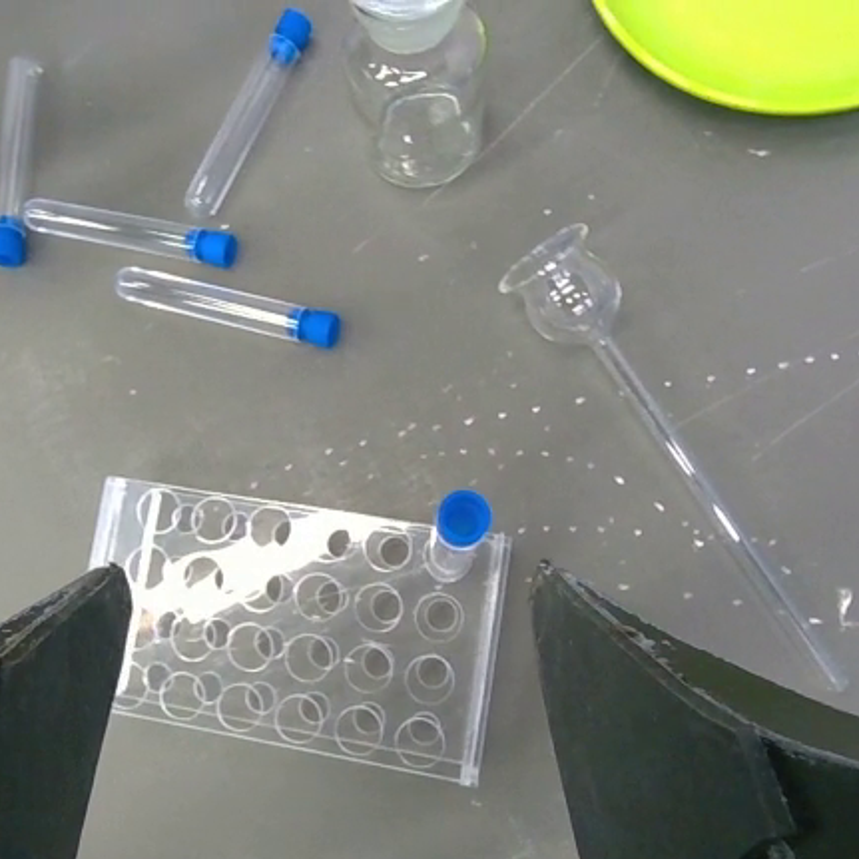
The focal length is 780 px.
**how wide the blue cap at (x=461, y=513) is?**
1.3 centimetres

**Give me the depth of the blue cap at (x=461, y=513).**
18.8 centimetres

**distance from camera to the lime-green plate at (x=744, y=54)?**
27.6 centimetres

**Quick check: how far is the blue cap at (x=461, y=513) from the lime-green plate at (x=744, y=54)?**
21.6 centimetres

